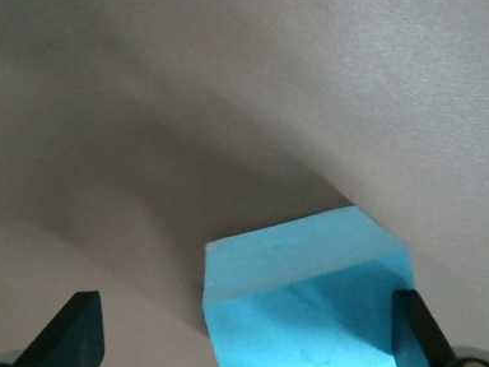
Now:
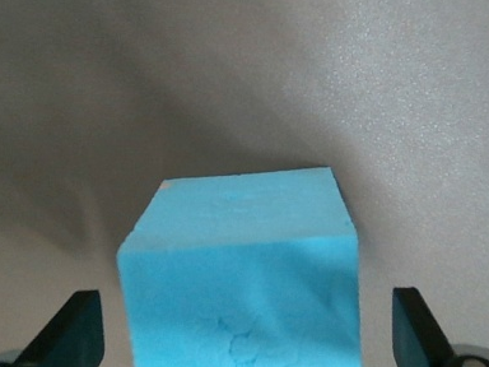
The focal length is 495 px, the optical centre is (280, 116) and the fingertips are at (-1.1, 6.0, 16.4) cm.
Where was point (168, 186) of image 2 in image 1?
[214, 247]
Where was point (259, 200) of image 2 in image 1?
[305, 242]
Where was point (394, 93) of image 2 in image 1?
[403, 112]
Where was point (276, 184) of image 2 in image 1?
[314, 226]
